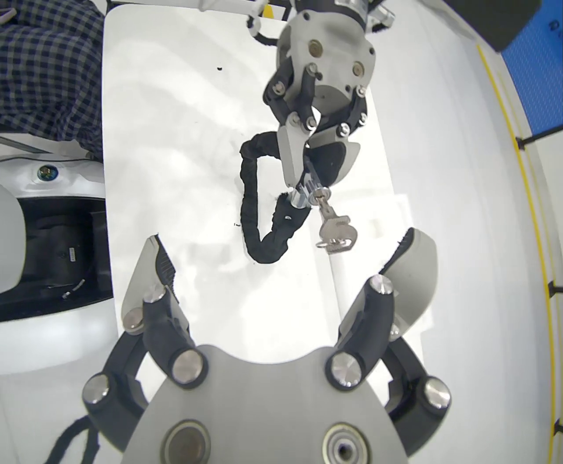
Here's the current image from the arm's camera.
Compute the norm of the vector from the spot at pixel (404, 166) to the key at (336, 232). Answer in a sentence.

It's about 62.0 inches.

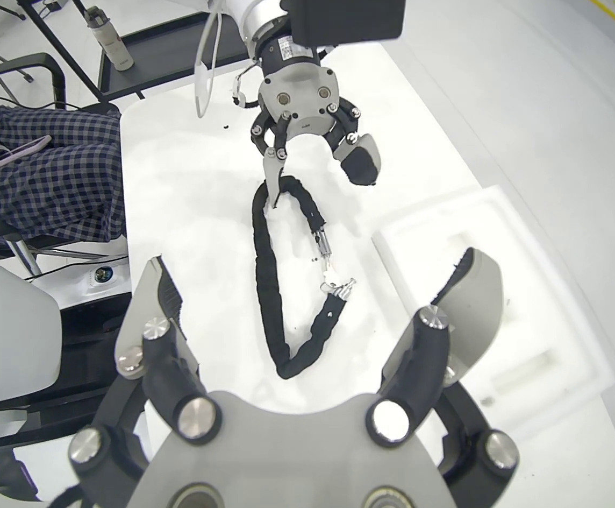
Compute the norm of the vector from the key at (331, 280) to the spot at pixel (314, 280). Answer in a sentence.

It's about 1.0 inches.

